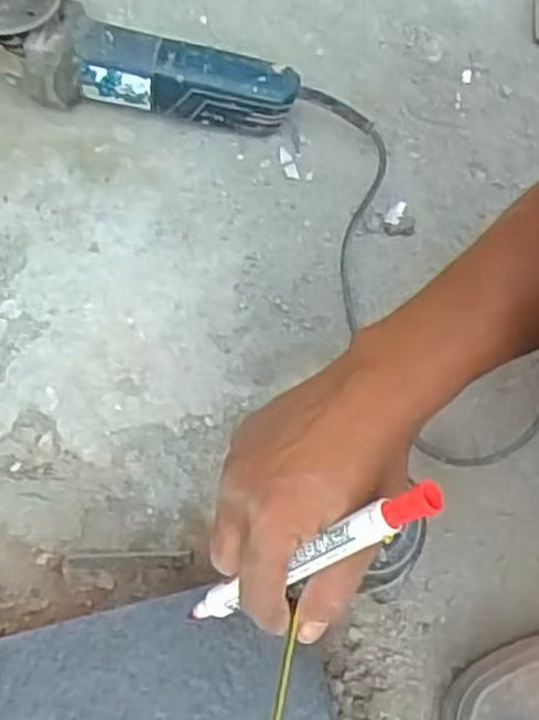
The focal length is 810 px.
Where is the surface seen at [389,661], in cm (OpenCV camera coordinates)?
(8.3, 20.6, 55.5)

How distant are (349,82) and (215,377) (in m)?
0.33

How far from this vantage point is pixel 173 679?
1.555ft

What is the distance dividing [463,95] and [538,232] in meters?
0.44

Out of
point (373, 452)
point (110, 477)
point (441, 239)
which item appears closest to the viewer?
point (373, 452)

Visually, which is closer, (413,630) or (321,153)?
(413,630)

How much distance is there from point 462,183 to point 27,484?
1.454 feet

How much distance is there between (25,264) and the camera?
670 millimetres

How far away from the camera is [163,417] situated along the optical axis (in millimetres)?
623

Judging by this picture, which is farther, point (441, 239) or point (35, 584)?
point (441, 239)

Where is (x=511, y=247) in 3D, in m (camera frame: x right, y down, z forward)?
(0.115, -0.053, 0.373)

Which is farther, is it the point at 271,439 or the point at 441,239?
the point at 441,239

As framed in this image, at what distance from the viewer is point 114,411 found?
0.62 m

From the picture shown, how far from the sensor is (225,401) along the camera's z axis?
0.63 m

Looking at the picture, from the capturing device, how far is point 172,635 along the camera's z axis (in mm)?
485

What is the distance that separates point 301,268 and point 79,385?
199 millimetres

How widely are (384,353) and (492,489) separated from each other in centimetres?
25.8

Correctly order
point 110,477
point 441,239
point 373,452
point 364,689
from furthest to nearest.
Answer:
point 441,239 → point 110,477 → point 364,689 → point 373,452

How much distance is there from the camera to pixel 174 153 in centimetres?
72.9

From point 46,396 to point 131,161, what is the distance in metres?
0.23

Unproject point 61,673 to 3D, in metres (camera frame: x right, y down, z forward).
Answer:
(-0.116, 0.177, 0.479)

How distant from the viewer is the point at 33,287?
0.66 metres

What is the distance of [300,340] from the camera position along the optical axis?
648 millimetres
